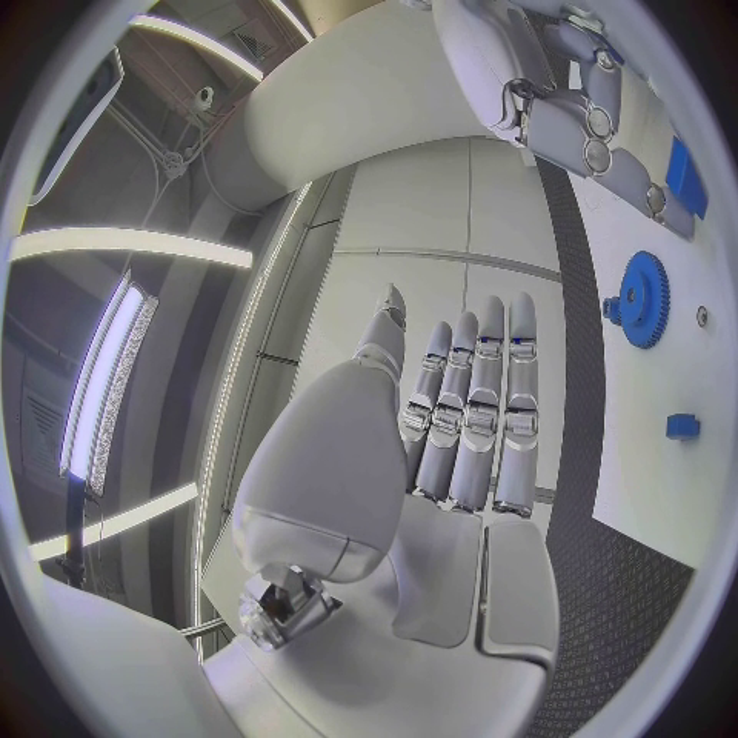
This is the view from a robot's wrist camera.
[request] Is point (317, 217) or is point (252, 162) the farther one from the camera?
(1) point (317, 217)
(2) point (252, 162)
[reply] (1) point (317, 217)
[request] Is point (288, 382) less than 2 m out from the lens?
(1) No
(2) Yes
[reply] (2) Yes
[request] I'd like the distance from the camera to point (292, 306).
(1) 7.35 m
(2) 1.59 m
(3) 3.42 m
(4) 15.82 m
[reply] (2) 1.59 m
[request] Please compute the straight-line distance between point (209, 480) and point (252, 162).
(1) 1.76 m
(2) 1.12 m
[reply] (1) 1.76 m
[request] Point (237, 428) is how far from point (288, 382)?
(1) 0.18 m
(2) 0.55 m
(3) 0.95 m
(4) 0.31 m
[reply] (2) 0.55 m
